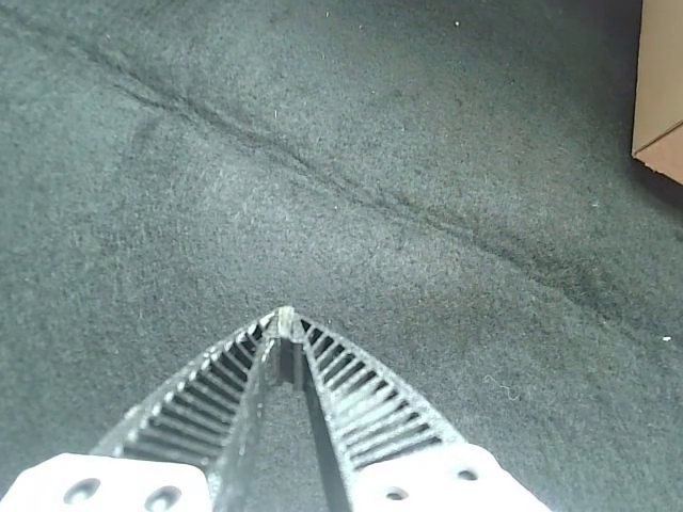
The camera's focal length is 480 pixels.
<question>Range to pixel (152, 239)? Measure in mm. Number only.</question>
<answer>158</answer>
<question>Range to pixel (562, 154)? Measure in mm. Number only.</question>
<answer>232</answer>
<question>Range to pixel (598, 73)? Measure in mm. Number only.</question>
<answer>260</answer>
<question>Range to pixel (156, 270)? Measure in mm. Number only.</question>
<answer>155</answer>
